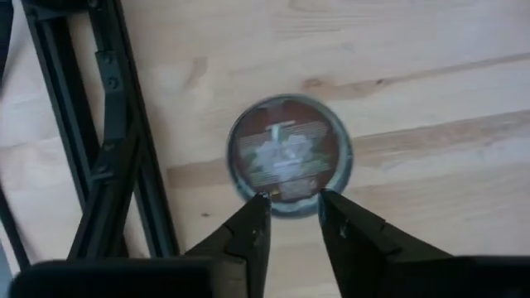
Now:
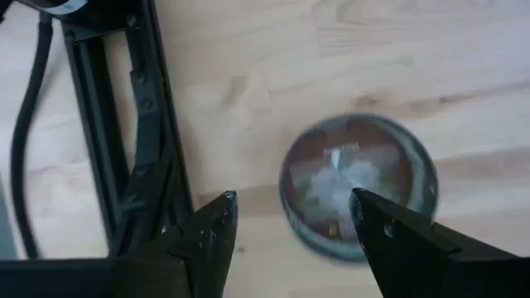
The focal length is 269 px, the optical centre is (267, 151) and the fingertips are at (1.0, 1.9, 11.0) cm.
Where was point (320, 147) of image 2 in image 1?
[262, 122]
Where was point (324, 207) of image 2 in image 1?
[267, 173]
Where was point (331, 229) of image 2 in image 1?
[273, 191]
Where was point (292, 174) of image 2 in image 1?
[239, 145]
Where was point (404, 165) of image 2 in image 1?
[332, 138]
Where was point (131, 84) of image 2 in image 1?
[96, 64]
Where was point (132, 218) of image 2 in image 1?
[103, 186]
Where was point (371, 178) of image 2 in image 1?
[305, 149]
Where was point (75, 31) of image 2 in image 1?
[38, 10]
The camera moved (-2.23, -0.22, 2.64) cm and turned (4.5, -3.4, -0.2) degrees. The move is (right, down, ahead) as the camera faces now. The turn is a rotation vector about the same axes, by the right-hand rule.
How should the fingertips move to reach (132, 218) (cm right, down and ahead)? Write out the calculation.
In image 1: (103, 186)
Lens distortion: small
With the camera's turn undone = (103, 186) rotated by (-4.5, 3.4, 0.2) degrees = (122, 206)
Disparity in y = 206 - 218 = -12 px
Pixels from centre = 206 - 151 = 55 px
Depth = (focal length * move down - pixels from centre * move ahead) / disparity = (269 * (-0.22) - 55 * 2.64) / (-12) = (-59.18 - 145.2) / (-12) = -204.38 / (-12) = 17.0 cm
Right of the camera = (x - centre x) * depth / focal length = (132 - 267) * 17.0 / 269 = -8.5 cm
Down from the camera = (y - centre y) * depth / focal length = (218 - 151) * 17.0 / 269 = 4.2 cm
From the fingertips = (right, down, depth) - fingertips = (-8.5, 4.2, 17.0) - (1.0, 1.9, 11.0) = (-9.5, 2.3, 6.0) cm
If I closed now, would that point be between the fingertips? no
